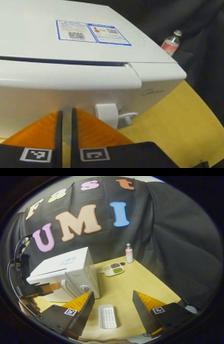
Input: is the spot at pixel (x=50, y=151) nearer to camera compared to the spot at pixel (x=50, y=90)
Yes or no?
Output: yes
Input: How far from the camera would you say the spot at pixel (x=161, y=60) is?
Output: 19.4 centimetres
Input: Which one is closer to the lens, the spot at pixel (x=208, y=53) or the spot at pixel (x=119, y=104), in this image?
Output: the spot at pixel (x=119, y=104)
Input: The spot at pixel (x=126, y=62) is less than 30 centimetres from camera, true? Yes or no?
Output: yes
Input: Where along the depth axis is the spot at pixel (x=104, y=117), counting from the camera?
Output: 15.2 centimetres
